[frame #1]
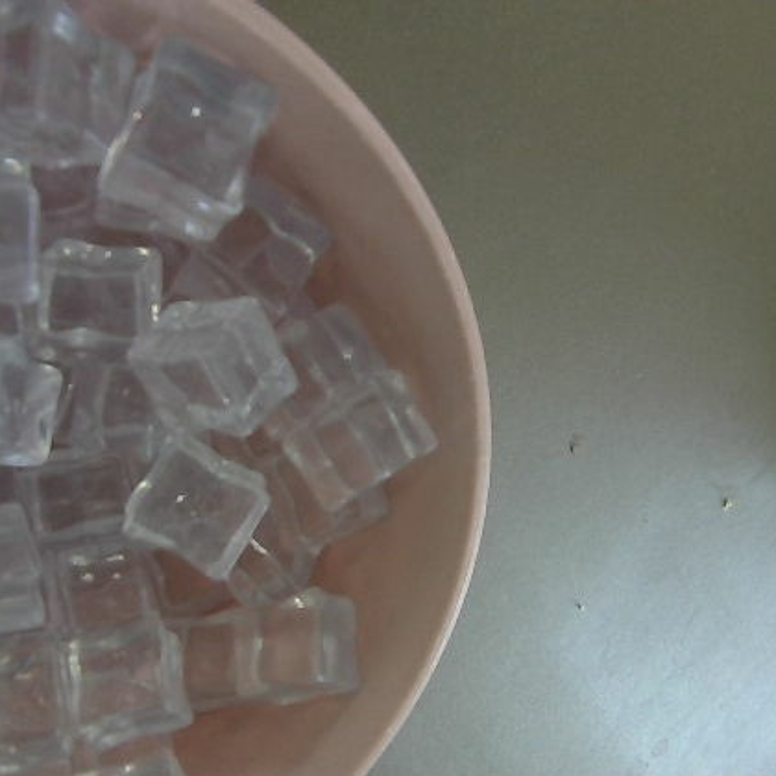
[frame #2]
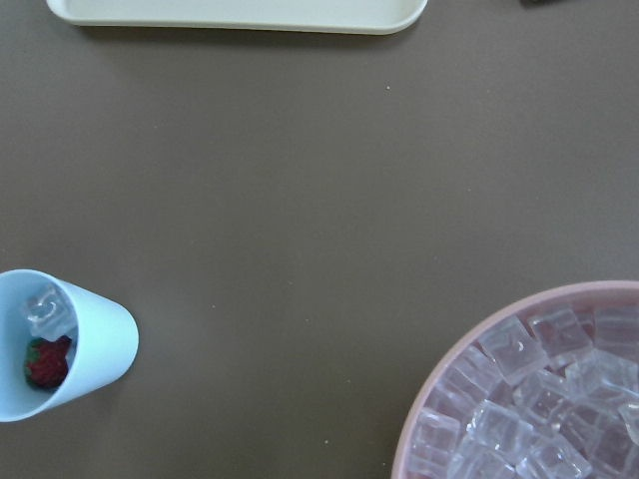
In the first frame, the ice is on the left.
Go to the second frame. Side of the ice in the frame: right.
